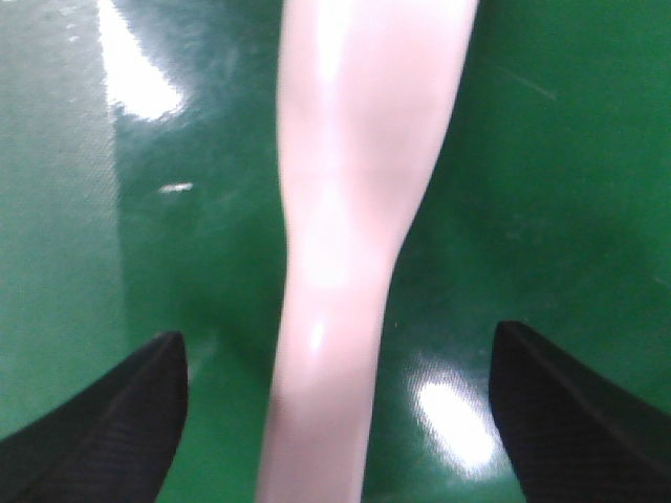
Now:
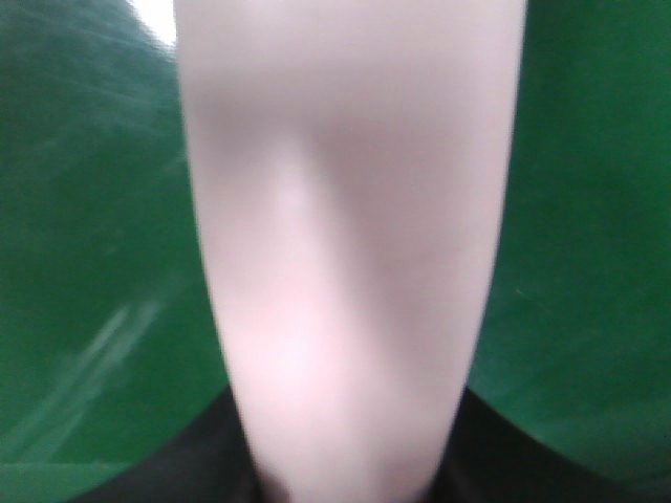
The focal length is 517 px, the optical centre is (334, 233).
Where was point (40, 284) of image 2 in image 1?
[220, 328]
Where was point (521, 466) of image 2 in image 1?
on the gripper
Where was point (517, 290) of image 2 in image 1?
[647, 282]
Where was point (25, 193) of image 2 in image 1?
[210, 245]
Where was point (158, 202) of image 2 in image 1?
hidden
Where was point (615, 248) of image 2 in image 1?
out of view
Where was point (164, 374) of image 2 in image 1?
hidden
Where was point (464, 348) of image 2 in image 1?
moved
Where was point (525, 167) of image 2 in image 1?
[645, 168]
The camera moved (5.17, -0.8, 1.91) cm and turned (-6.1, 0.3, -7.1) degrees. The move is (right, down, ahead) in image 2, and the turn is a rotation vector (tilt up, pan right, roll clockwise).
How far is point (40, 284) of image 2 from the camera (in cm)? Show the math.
In image 1: (220, 328)
Lens distortion: small
Without the rotation = (220, 328) rotated by (6.1, -0.3, 7.1) degrees = (211, 257)
Shift in x = 211 - 40 = 171 px
Pixels from centre = 211 - 334 = -123 px
Depth = (focal length * move right - pixels from centre * move ahead) / shift = (517 * 5.17 - (-123) * 1.91) / 171 = (2672.89 - (-234.93)) / 171 = 2907.82 / 171 = 17.0 cm
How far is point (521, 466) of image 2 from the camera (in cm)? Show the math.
In image 1: it moves with the camera, so can't triangulate
Depth by eye: about 6.5 cm
